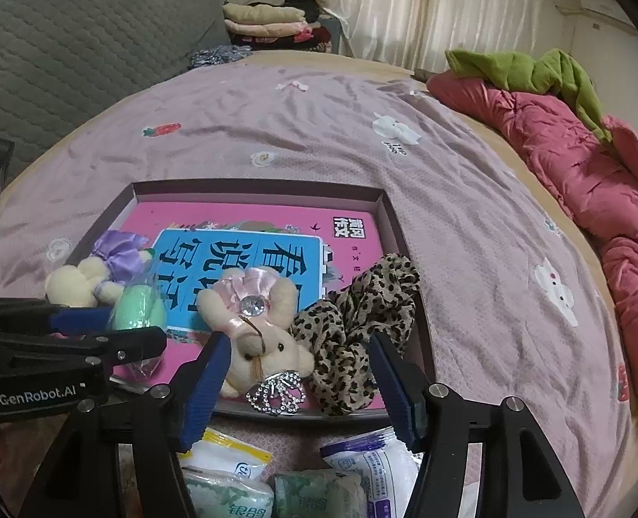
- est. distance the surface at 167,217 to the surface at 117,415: 25.0 centimetres
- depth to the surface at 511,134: 61.0 centimetres
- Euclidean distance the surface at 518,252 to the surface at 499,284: 8.2 centimetres
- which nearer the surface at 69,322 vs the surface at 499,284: The surface at 69,322
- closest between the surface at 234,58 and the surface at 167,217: The surface at 167,217
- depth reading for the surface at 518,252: 27.9 centimetres
